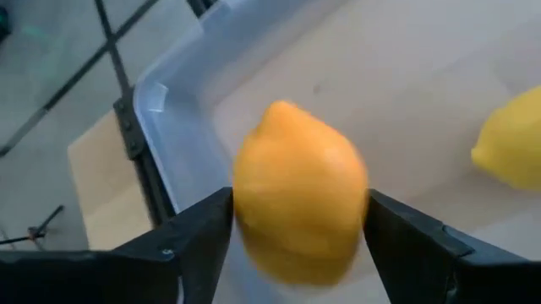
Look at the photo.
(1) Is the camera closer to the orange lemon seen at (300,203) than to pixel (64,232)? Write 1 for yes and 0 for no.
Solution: 1
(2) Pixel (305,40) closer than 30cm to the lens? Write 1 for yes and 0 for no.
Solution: 1
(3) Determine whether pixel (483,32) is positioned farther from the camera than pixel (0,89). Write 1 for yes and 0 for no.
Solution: 0
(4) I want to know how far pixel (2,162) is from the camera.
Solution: 213.5cm
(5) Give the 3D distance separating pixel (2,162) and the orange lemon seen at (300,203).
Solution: 296.0cm
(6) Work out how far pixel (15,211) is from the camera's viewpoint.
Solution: 200.3cm
